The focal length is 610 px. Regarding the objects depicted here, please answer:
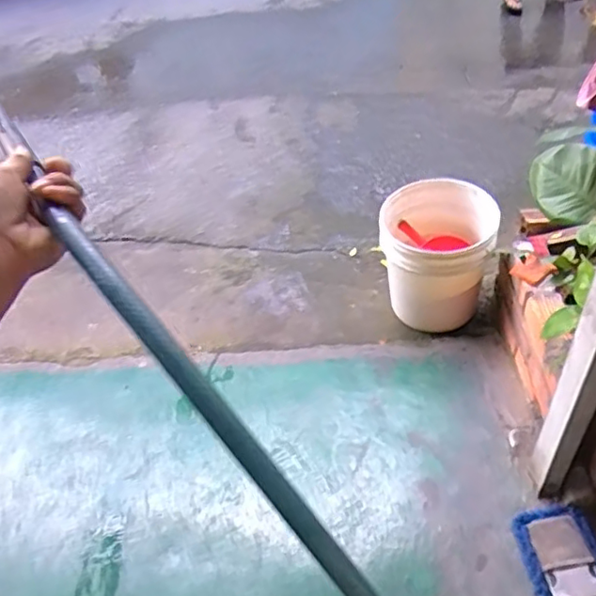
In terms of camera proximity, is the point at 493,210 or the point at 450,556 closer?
the point at 450,556

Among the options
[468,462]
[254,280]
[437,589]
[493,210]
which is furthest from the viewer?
[254,280]

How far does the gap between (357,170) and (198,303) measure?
82.7 cm

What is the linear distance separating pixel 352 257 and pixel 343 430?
2.347ft

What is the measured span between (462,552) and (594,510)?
0.279 metres

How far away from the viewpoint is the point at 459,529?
131.0 centimetres

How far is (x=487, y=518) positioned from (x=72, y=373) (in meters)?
1.229

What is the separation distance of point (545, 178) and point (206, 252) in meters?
1.224

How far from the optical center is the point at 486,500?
1.338 m

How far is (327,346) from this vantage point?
5.966ft

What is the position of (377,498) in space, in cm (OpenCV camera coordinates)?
(18.2, 46.1, 140.7)

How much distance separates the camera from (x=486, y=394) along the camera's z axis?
5.143ft

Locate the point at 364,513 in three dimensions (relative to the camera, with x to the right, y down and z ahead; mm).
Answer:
(148, 481, 1368)

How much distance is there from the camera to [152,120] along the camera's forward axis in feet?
8.791

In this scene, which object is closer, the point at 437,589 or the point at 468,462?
the point at 437,589

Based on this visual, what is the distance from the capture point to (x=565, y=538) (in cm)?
123.5

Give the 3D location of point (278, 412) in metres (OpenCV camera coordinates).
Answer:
(-0.052, 0.306, 1.645)

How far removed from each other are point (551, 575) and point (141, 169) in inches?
82.40

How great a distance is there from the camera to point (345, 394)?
5.400 feet

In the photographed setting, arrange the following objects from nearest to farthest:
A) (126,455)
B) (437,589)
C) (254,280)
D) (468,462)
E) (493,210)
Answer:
(437,589) → (468,462) → (126,455) → (493,210) → (254,280)

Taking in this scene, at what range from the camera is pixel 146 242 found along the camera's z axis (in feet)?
7.511

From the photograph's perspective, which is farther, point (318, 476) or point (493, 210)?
point (493, 210)

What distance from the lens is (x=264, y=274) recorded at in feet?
6.918
